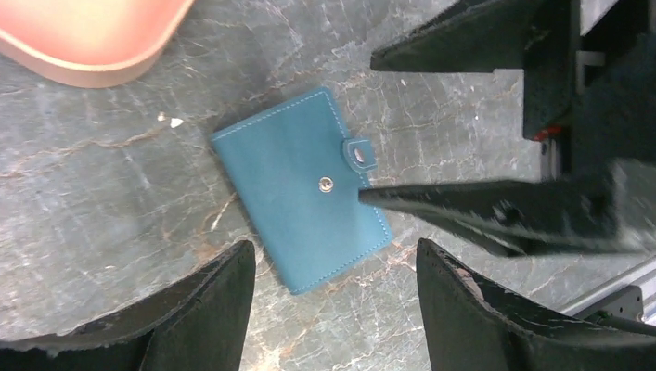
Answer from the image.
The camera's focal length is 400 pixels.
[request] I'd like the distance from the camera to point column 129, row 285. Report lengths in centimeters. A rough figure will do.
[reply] 21
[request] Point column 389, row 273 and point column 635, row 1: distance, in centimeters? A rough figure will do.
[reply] 20
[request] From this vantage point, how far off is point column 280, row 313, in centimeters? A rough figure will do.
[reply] 25
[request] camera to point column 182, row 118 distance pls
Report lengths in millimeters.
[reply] 223
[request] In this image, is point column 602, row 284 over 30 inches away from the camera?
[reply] No
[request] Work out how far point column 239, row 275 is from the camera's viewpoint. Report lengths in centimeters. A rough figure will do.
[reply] 12
